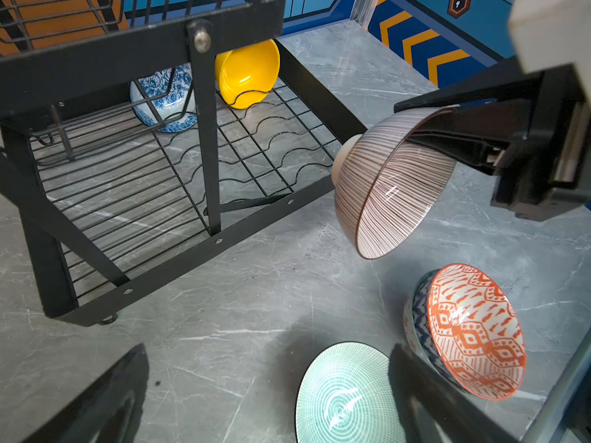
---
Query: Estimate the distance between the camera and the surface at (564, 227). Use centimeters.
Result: 46.0
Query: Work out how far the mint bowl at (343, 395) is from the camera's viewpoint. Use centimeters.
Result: 26.4
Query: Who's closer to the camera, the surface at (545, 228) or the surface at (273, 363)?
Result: surface at (273, 363)
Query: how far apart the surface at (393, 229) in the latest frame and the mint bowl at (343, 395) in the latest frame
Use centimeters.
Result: 16.9
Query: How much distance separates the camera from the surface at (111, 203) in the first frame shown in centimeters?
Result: 30.7
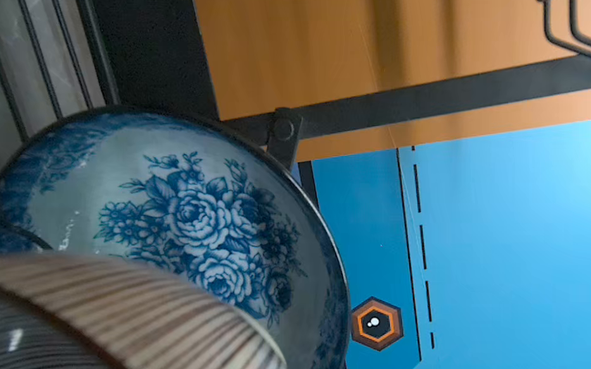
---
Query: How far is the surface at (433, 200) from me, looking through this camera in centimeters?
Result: 30.7
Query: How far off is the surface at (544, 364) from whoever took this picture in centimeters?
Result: 31.9
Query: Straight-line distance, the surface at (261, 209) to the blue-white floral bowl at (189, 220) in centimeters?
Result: 3.2
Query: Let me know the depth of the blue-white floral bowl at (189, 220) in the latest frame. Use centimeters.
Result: 18.0
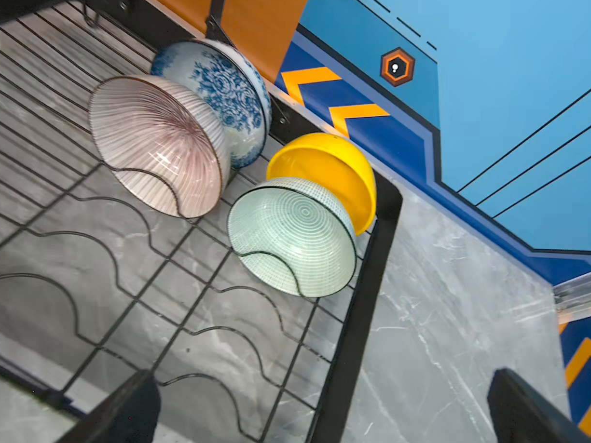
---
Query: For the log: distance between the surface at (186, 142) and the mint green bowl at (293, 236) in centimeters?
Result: 12.7
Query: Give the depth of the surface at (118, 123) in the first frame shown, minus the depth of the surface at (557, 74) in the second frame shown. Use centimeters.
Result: 20.8
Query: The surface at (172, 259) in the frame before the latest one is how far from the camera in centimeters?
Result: 18.5
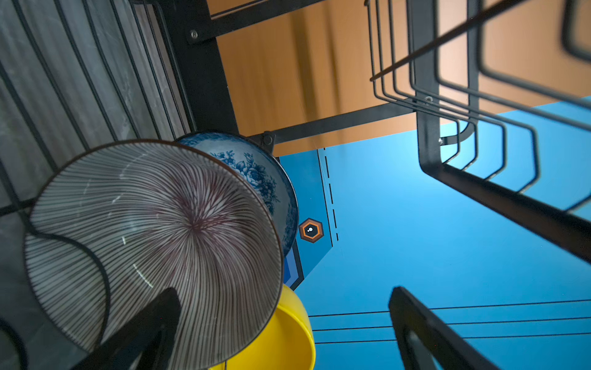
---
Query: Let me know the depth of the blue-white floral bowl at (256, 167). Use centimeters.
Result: 18.9
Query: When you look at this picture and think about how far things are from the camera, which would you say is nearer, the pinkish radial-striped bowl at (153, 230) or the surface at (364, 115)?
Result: pinkish radial-striped bowl at (153, 230)
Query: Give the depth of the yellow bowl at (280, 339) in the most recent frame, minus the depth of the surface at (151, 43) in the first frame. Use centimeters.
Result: 12.4
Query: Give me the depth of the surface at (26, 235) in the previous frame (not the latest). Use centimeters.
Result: 26.9
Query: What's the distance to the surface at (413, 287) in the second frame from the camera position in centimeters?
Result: 32.7
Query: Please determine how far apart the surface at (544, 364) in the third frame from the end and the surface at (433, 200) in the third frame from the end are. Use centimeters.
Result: 16.0
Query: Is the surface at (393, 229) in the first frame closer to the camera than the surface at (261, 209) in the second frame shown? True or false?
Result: False
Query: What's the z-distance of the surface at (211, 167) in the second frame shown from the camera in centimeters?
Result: 16.7
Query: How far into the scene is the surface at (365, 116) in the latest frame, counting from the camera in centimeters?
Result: 18.7
